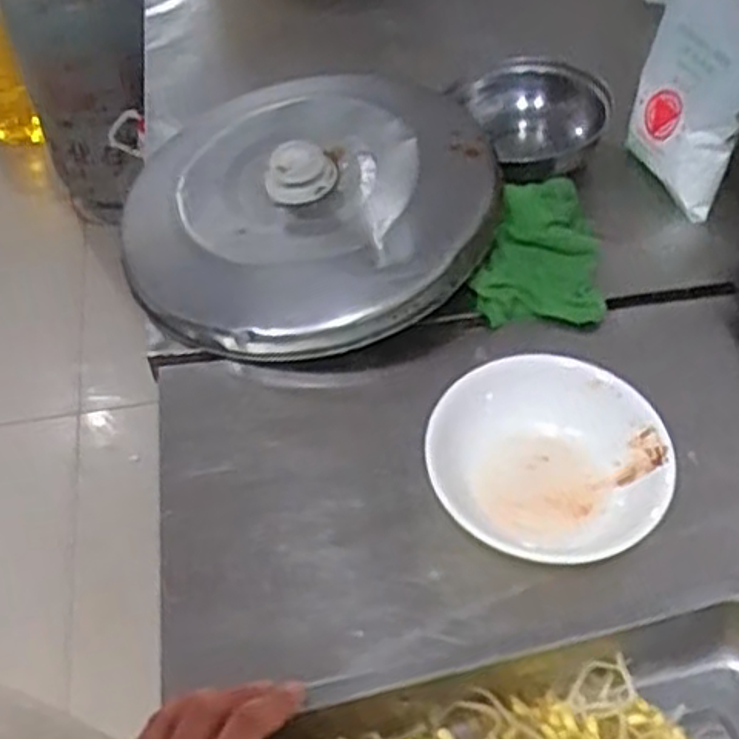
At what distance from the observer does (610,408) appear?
26.27 inches

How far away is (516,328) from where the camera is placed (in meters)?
0.770

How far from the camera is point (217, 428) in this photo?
0.716 meters

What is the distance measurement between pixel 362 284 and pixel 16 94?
2039 mm

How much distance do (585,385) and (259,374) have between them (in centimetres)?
24.6

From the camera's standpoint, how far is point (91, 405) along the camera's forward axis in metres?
1.866

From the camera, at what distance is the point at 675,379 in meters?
0.753

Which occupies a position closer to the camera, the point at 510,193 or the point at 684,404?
the point at 684,404

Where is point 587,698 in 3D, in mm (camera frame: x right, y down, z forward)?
(124, 187, 572)

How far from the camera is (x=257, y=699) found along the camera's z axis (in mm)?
507

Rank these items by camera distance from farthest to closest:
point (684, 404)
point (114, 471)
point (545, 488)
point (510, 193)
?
point (114, 471) → point (510, 193) → point (684, 404) → point (545, 488)

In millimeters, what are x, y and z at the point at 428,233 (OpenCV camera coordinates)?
(46, -106, 764)

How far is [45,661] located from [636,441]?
58.74 inches

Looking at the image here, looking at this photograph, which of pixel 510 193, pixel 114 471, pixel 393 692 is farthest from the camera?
pixel 114 471

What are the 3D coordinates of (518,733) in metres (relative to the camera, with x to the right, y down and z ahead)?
(0.083, 0.204, 0.561)

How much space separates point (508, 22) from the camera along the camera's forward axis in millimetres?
1366

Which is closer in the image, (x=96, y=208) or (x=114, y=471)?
(x=114, y=471)

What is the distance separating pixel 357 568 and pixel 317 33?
740 mm

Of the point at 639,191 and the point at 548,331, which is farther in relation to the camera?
the point at 639,191

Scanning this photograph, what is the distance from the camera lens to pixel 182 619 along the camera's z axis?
622 mm

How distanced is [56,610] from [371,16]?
4.071 feet

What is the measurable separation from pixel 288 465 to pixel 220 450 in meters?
0.051

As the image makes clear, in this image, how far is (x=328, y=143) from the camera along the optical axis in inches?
32.50
